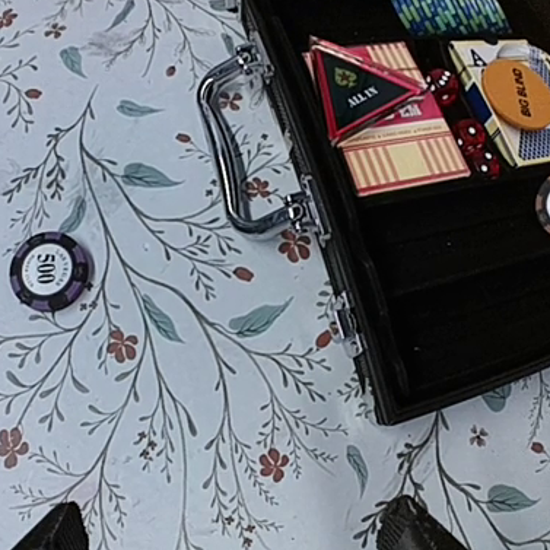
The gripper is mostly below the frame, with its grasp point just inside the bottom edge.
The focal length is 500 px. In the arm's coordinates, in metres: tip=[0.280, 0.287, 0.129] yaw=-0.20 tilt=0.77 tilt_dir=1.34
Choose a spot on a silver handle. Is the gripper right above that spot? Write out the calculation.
Silver handle: pixel (245, 63)
Where the gripper would land: (226, 478)
Error right in the picture ≈ 0.015 m
Error up in the picture ≈ 0.205 m
Picture right, in the arm's axes = (cos(yaw), sin(yaw)) = (cos(-0.20), sin(-0.20)) = (0.980, -0.199)
Picture up, in the arm's axes = (-sin(yaw), cos(yaw)) = (0.199, 0.980)
Move = error right * picture right + error up * picture up = 0.015 * (0.980, -0.199) + 0.205 * (0.199, 0.980) = (0.055, 0.198) m
Goal = tip + move = (0.280, 0.287) + (0.055, 0.198) = (0.335, 0.485) m
Distance to move = sqrt(0.055^2 + 0.198^2) = 0.205 m
Lined up (within 0.02 m)? 0.205 >= 0.02, so no
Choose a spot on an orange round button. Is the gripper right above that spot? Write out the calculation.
Orange round button: pixel (518, 94)
Where the gripper would land: (226, 478)
Error right in the picture ≈ 0.165 m
Error up in the picture ≈ 0.182 m
Picture right, in the arm's axes = (cos(yaw), sin(yaw)) = (cos(-0.20), sin(-0.20)) = (0.980, -0.199)
Picture up, in the arm's axes = (-sin(yaw), cos(yaw)) = (0.199, 0.980)
Move = error right * picture right + error up * picture up = 0.165 * (0.980, -0.199) + 0.182 * (0.199, 0.980) = (0.198, 0.146) m
Goal = tip + move = (0.280, 0.287) + (0.198, 0.146) = (0.478, 0.433) m
Distance to move = sqrt(0.198^2 + 0.146^2) = 0.246 m
Lined up (within 0.02 m)? 0.246 >= 0.02, so no
